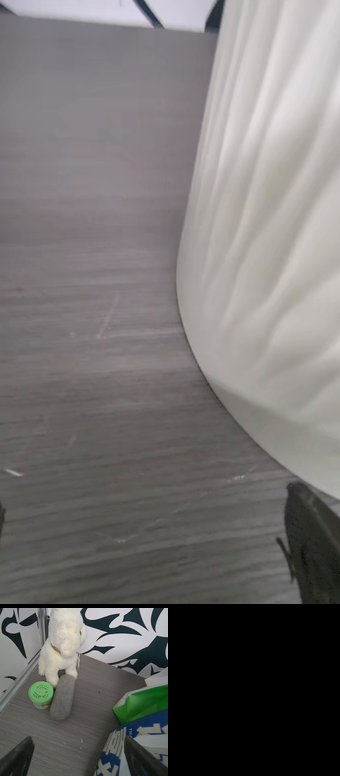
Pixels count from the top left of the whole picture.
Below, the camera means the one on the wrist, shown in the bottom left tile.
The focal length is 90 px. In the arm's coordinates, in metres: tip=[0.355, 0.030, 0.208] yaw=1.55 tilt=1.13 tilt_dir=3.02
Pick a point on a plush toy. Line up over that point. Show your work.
Plush toy: pixel (63, 644)
Going straight down, the gripper lands at: (61, 756)
Offset right in the image: about -0.028 m (as if seen from straight overhead; perspective puts the point's pixel right of the landing spot)
Offset up in the image: about 0.204 m
Image right, in the arm's axes = (cos(yaw), sin(yaw)) = (cos(1.55), sin(1.55)) = (0.021, 1.000)
Image up, in the arm's axes = (-sin(yaw), cos(yaw)) = (-1.000, 0.021)
Move = offset right * image right + offset up * image up = -0.028 * (0.021, 1.000) + 0.204 * (-1.000, 0.021) = (-0.205, -0.024) m
Goal = tip + move = (0.355, 0.030) + (-0.205, -0.024) = (0.150, 0.006) m
Length of the move = sqrt((-0.205)^2 + (-0.024)^2) = 0.206 m
Lined up before the move (within 0.02 m)? 0.206 >= 0.02, so no
